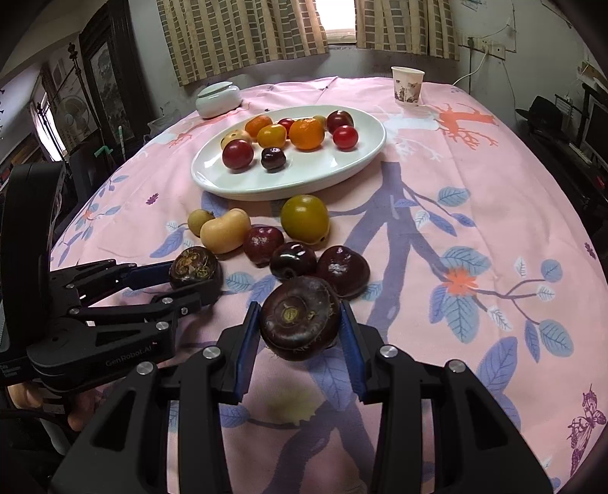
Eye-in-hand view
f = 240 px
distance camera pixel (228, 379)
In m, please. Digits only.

0.065

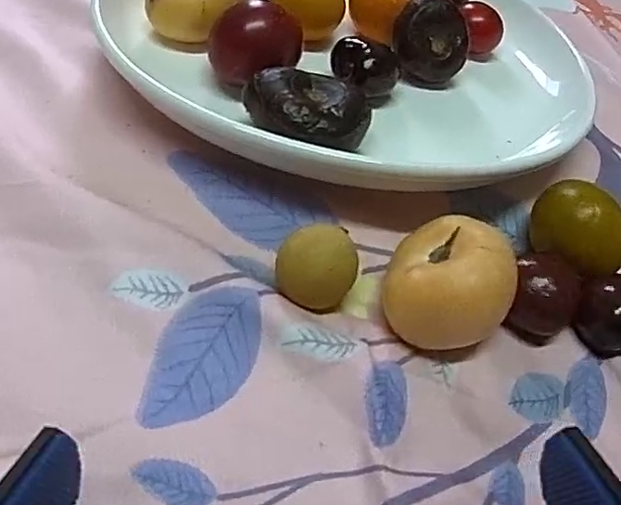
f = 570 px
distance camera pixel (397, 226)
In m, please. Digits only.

0.214

